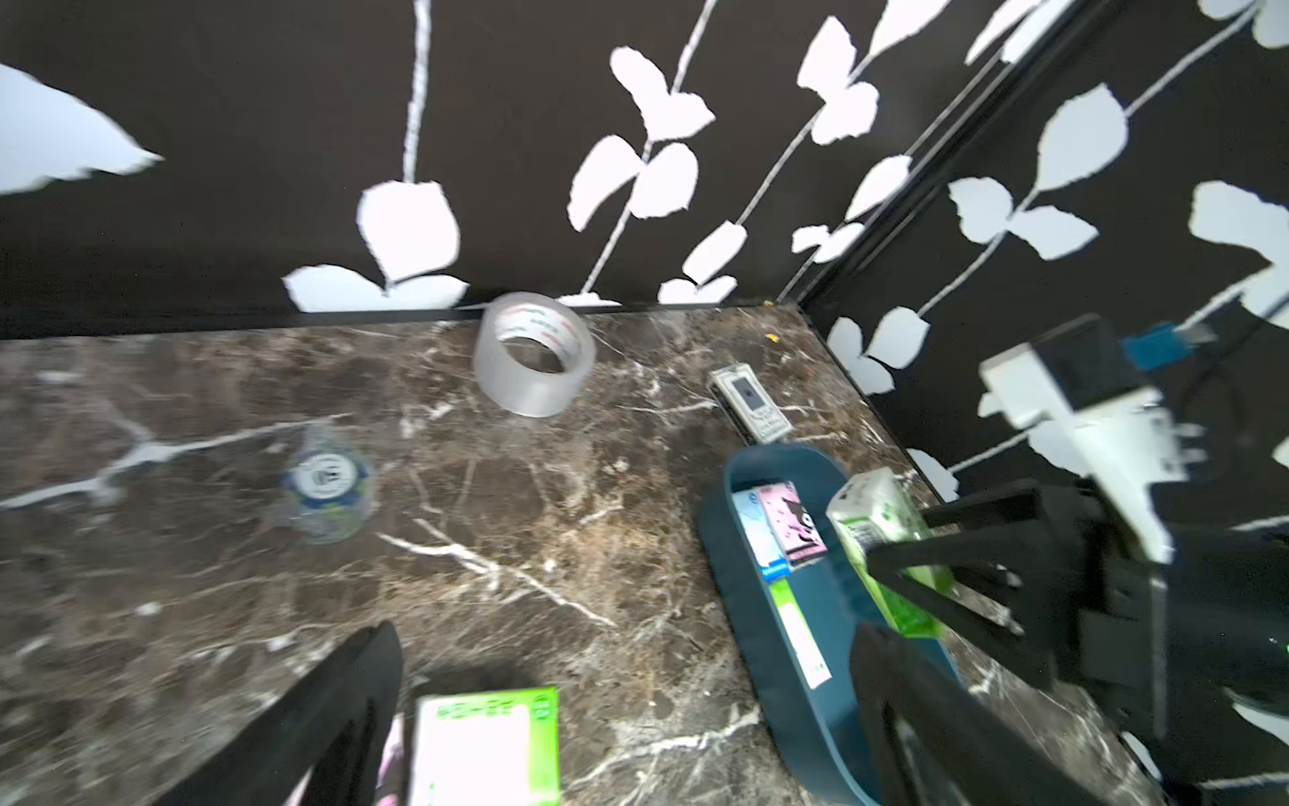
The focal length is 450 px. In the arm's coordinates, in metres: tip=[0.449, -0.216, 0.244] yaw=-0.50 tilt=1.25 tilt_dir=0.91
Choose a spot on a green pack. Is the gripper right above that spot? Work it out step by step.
Green pack: pixel (487, 747)
Where the gripper would land: (462, 759)
Offset right in the image ≈ 0.011 m
Offset up in the image ≈ 0.005 m
Image right, in the arm's axes = (cos(yaw), sin(yaw)) = (cos(-0.50), sin(-0.50)) = (0.878, -0.479)
Image up, in the arm's axes = (-sin(yaw), cos(yaw)) = (0.479, 0.878)
Move = offset right × image right + offset up × image up = 0.011 × (0.878, -0.479) + 0.005 × (0.479, 0.878) = (0.012, -0.001) m
New position = tip + move = (0.449, -0.216) + (0.012, -0.001) = (0.461, -0.217) m
Distance to move = √(0.012² + (-0.001)²) = 0.012 m
Lined up (within 0.02 m)? 0.012 < 0.02, so yes
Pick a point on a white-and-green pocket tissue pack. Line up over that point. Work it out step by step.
White-and-green pocket tissue pack: pixel (878, 516)
Where the gripper would land: (462, 759)
Offset right in the image ≈ 0.165 m
Offset up in the image ≈ 0.088 m
Image right, in the arm's axes = (cos(yaw), sin(yaw)) = (cos(-0.50), sin(-0.50)) = (0.878, -0.479)
Image up, in the arm's axes = (-sin(yaw), cos(yaw)) = (0.479, 0.878)
Move = offset right × image right + offset up × image up = 0.165 × (0.878, -0.479) + 0.088 × (0.479, 0.878) = (0.187, -0.002) m
New position = tip + move = (0.449, -0.216) + (0.187, -0.002) = (0.636, -0.218) m
Distance to move = √(0.187² + (-0.002)²) = 0.187 m
Lined up already (within 0.02 m)? 0.187 ≥ 0.02, so no
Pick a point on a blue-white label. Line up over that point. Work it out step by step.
Blue-white label: pixel (324, 481)
Where the gripper would land: (462, 759)
Offset right in the image ≈ -0.106 m
Offset up in the image ≈ 0.107 m
Image right, in the arm's axes = (cos(yaw), sin(yaw)) = (cos(-0.50), sin(-0.50)) = (0.878, -0.479)
Image up, in the arm's axes = (-sin(yaw), cos(yaw)) = (0.479, 0.878)
Move = offset right × image right + offset up × image up = -0.106 × (0.878, -0.479) + 0.107 × (0.479, 0.878) = (-0.042, 0.145) m
New position = tip + move = (0.449, -0.216) + (-0.042, 0.145) = (0.407, -0.071) m
Distance to move = √((-0.042)² + 0.145²) = 0.151 m
Lined up already (within 0.02 m)? 0.151 ≥ 0.02, so no
